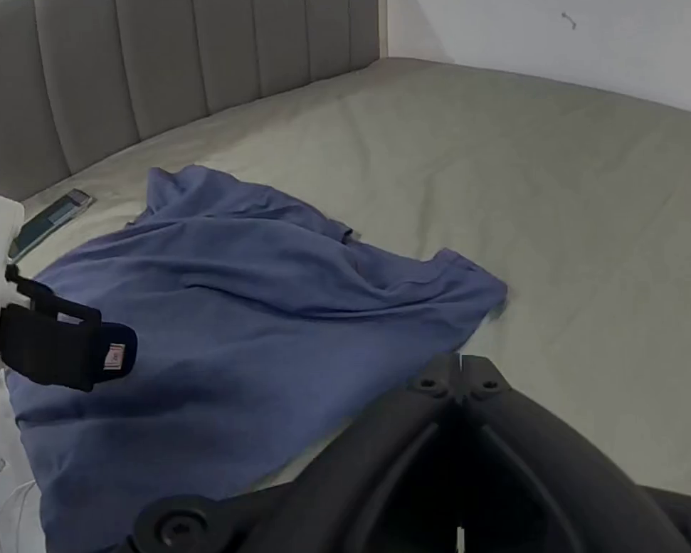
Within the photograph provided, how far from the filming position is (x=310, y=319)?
0.347 m

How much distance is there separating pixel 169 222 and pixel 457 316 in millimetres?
343

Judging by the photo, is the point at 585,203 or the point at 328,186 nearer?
the point at 585,203

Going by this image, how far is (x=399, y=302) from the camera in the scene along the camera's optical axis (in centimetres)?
34.2

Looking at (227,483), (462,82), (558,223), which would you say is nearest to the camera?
(227,483)

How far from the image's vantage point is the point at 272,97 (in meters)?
0.870

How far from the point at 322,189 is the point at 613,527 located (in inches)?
19.43

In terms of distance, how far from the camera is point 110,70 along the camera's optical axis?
2.060 ft

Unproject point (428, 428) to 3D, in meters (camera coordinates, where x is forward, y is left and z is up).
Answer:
(0.084, -0.016, -0.033)

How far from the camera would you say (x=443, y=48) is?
1037 millimetres

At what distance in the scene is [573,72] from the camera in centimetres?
82.1

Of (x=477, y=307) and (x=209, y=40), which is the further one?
(x=209, y=40)

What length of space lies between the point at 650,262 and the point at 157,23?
89.1 cm

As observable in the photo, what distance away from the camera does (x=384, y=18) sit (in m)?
1.094

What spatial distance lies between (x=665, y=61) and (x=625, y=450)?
941 millimetres

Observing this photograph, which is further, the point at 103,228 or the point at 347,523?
the point at 103,228

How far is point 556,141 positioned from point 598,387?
0.461 metres

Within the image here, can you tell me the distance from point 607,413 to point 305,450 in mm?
203

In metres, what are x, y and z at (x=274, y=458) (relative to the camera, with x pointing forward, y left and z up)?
(0.253, 0.051, -0.118)

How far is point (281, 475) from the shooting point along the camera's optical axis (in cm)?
24.4

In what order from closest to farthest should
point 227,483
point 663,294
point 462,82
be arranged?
1. point 227,483
2. point 663,294
3. point 462,82

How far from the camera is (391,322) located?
0.330 m

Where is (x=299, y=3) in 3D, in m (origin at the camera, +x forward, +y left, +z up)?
(0.847, 0.151, 0.649)
